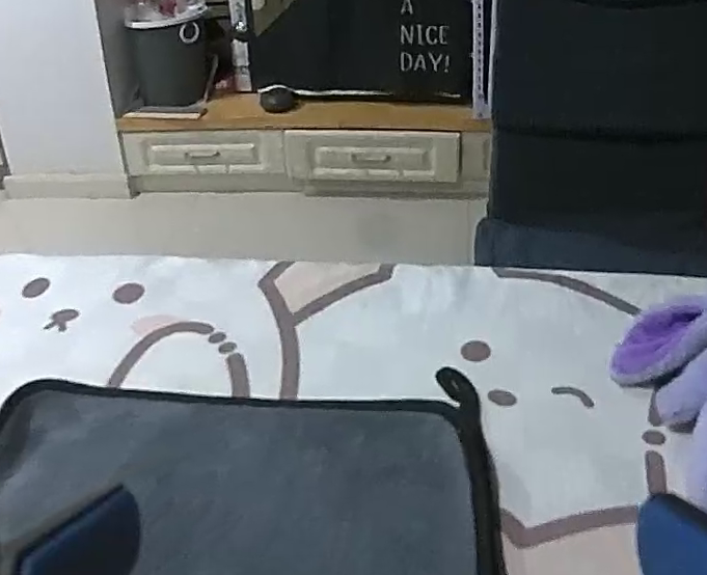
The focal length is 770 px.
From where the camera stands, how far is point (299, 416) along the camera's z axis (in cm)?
44.8

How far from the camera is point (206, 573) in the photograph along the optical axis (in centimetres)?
35.1

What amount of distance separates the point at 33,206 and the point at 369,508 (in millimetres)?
2193

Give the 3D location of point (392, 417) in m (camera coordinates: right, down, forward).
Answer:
(0.023, 0.075, 0.444)

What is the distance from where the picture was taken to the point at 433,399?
0.465m

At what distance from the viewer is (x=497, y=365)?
0.486 m

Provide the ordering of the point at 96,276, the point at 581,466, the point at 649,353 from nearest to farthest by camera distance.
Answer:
the point at 581,466 < the point at 649,353 < the point at 96,276

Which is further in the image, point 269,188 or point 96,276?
point 269,188

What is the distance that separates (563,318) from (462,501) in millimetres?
184

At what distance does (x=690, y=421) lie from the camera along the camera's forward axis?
0.432m

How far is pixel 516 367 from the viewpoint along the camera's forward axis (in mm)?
482

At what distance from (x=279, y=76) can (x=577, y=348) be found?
179.1 cm

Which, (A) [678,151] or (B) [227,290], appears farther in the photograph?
(A) [678,151]

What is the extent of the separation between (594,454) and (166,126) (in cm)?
194.8

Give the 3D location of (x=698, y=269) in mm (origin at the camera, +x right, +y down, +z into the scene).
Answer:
(530, -31, 1111)

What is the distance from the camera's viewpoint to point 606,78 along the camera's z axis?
1.060 metres

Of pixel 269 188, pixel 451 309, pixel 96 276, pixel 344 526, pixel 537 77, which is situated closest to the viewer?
pixel 344 526

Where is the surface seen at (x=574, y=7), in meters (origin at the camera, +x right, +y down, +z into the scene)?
(0.305, -0.395, 1.005)

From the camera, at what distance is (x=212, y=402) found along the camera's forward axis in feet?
1.518

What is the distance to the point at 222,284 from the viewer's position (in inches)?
22.51

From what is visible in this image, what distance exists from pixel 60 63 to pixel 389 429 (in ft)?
6.587

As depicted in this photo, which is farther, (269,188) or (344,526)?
(269,188)

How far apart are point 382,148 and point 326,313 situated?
1.612 metres
